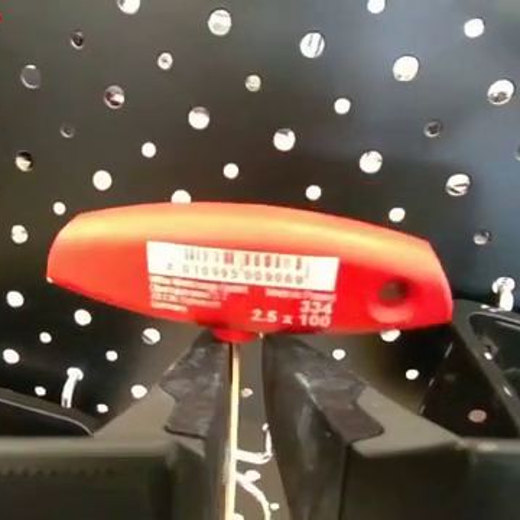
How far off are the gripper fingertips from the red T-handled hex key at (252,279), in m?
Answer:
It's 0.023 meters.
